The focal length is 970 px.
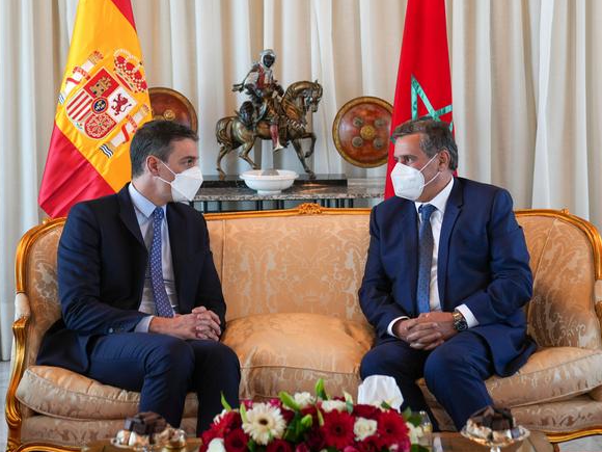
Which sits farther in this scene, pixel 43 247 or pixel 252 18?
pixel 252 18

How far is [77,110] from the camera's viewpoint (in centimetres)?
424

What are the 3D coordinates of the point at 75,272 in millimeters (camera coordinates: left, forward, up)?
(721, 3112, -149)

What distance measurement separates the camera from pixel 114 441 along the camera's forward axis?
2.16 metres

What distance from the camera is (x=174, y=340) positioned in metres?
2.99

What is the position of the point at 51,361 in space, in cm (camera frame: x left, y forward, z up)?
(80, 311, -43)

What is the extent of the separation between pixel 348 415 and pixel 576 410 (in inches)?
47.9

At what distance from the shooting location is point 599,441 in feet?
12.2

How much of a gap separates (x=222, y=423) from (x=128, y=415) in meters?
0.95

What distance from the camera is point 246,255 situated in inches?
142

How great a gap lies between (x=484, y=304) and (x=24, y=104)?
8.97ft

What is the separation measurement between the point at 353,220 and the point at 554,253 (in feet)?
2.48

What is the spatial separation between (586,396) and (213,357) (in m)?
1.20

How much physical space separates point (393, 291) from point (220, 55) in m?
2.03

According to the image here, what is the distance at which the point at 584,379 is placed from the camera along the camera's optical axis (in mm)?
3023

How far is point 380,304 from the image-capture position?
3.31 meters

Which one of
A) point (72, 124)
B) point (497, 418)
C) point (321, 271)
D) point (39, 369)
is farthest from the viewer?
point (72, 124)

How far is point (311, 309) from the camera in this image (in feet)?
11.7

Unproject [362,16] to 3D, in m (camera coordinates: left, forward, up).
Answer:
(-0.31, 4.89, 1.06)

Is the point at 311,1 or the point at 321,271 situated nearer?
the point at 321,271

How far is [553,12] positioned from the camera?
492cm

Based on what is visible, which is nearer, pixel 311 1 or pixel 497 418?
pixel 497 418

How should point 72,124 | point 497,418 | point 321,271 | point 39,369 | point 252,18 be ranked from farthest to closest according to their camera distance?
1. point 252,18
2. point 72,124
3. point 321,271
4. point 39,369
5. point 497,418
